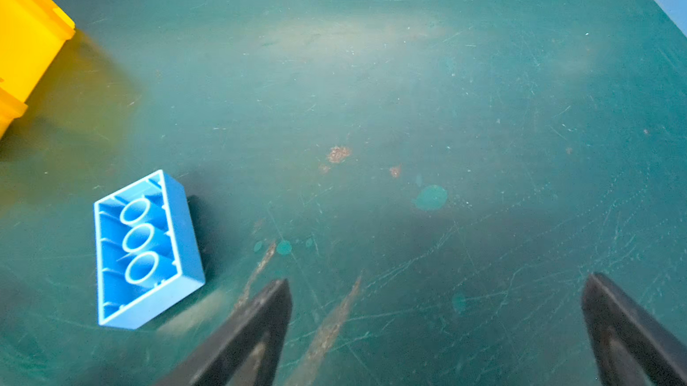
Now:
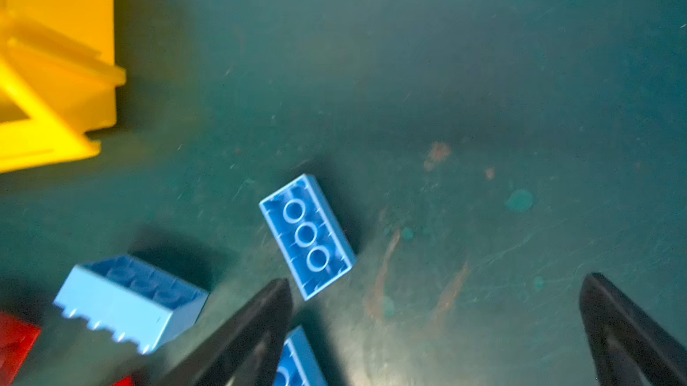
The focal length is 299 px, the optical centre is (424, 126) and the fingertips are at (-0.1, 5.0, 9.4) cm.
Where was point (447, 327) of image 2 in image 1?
[318, 385]
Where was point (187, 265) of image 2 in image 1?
out of view
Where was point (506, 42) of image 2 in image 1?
[416, 58]
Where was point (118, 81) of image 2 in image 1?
[15, 114]
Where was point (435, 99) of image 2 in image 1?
[340, 108]
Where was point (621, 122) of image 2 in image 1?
[542, 111]
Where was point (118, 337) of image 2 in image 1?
out of view
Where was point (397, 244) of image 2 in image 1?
[269, 262]
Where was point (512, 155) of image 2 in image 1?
[421, 151]
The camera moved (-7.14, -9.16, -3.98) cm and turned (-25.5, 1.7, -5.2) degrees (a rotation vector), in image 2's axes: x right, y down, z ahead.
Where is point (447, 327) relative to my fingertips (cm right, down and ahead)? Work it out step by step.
Same point in image 1: (318, 385)
Lens distortion: small
With the camera's turn undone = (318, 385) rotated by (25.5, -1.7, 5.2) degrees = (318, 202)
Shift in x = 318 - 447 = -129 px
Pixels from centre = 318 - 424 = -106 px
Depth = (focal length * move right - pixels from centre * move ahead) / shift = (299 * (-7.14) - (-106) * (-3.98)) / (-129) = (-2134.86 - 421.88) / (-129) = -2556.74 / (-129) = 19.8 cm
Right of the camera: about 1.5 cm
Down from the camera: about 12.6 cm
Offset = (right, down, depth) - fingertips = (1.5, 12.6, 19.8) - (-0.1, 5.0, 9.4) = (1.6, 7.6, 10.4) cm
Between the fingers? no
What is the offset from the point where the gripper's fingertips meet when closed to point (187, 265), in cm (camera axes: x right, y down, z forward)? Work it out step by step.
Same point in image 1: out of view, so can't triangulate
Estimated depth: about 20.0 cm
Right of the camera: about -15.9 cm
Down from the camera: about 8.8 cm
Offset = (right, down, depth) - fingertips = (-15.9, 8.8, 20.0) - (-0.1, 5.0, 9.4) = (-15.8, 3.8, 10.6) cm
Between the fingers? no
